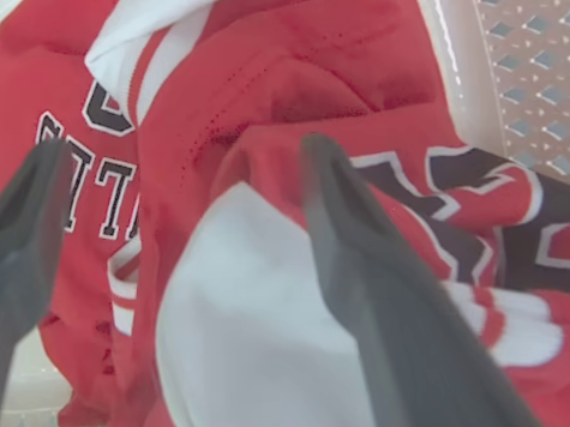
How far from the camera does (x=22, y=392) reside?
239mm

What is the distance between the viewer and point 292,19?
0.552 ft

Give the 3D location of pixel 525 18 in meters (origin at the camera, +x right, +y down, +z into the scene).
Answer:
(0.083, -0.068, 0.212)

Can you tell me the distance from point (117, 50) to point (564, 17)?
0.468 ft

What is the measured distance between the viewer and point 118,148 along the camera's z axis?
6.98 inches

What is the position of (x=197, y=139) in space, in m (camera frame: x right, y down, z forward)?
(-0.022, -0.018, 0.148)

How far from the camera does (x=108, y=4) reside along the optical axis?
7.23 inches

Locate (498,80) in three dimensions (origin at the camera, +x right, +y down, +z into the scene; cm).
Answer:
(8.0, -5.1, 23.3)

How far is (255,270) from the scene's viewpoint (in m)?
0.123

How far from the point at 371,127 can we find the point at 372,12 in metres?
0.040

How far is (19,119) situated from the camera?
0.589 feet

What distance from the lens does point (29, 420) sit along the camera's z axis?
9.30 inches

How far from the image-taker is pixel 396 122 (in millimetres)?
174

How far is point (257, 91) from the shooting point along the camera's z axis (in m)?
0.154

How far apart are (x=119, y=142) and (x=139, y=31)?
35 millimetres
